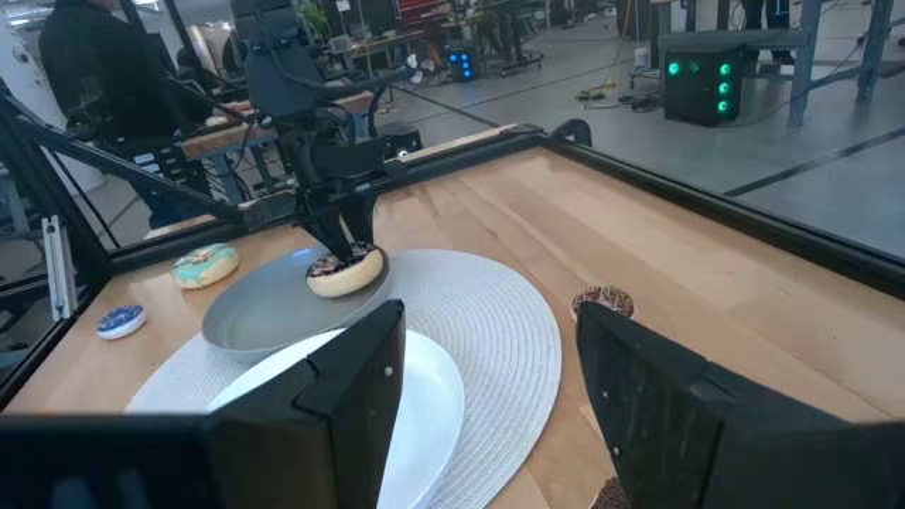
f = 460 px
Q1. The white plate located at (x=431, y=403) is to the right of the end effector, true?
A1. no

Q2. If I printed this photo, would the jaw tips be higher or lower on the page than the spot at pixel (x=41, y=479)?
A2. higher

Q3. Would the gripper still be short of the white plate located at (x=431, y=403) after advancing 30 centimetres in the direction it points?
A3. no

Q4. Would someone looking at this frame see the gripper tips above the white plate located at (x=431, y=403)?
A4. yes

